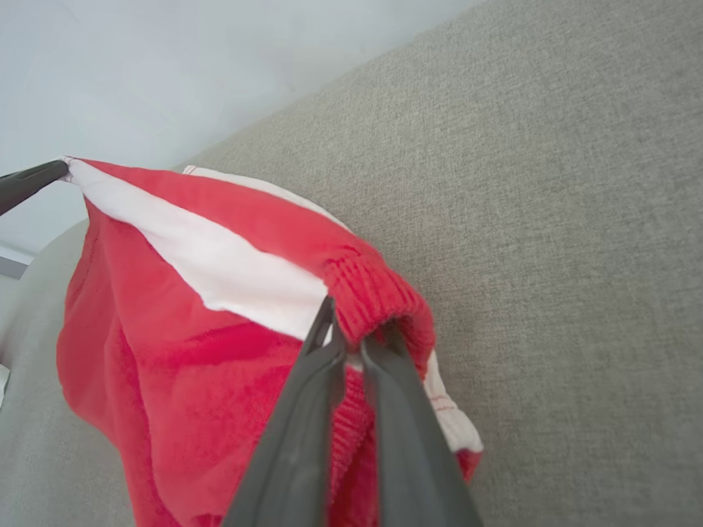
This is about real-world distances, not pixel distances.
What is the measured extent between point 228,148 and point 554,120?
25.7cm

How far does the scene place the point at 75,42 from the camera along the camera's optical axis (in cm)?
39.3

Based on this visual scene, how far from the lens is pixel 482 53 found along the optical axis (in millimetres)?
181

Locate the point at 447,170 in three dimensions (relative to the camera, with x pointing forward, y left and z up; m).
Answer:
(0.157, -0.042, 0.041)

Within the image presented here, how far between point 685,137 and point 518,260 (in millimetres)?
66

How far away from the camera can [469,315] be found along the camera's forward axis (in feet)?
0.409

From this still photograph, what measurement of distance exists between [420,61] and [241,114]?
327mm

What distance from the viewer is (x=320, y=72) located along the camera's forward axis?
1.327 feet

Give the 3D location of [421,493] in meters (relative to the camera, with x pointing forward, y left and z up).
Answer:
(0.052, -0.010, -0.034)

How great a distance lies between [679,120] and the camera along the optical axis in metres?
0.113

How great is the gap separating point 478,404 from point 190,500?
0.374 ft

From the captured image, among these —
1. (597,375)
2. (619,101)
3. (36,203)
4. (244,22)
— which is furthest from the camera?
(36,203)

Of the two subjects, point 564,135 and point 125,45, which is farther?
point 125,45

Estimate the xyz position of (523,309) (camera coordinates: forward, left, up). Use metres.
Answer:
(0.115, -0.056, -0.015)

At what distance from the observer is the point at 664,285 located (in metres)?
0.097

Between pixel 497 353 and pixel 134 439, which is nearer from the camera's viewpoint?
pixel 497 353

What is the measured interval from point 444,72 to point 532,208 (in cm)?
10.6

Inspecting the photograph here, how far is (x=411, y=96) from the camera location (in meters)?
0.196

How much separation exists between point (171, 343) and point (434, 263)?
127 millimetres

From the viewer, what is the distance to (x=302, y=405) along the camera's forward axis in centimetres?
6.6

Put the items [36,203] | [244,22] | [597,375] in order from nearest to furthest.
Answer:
[597,375] → [244,22] → [36,203]

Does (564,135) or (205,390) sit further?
(205,390)

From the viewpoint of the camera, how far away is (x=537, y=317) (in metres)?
0.112
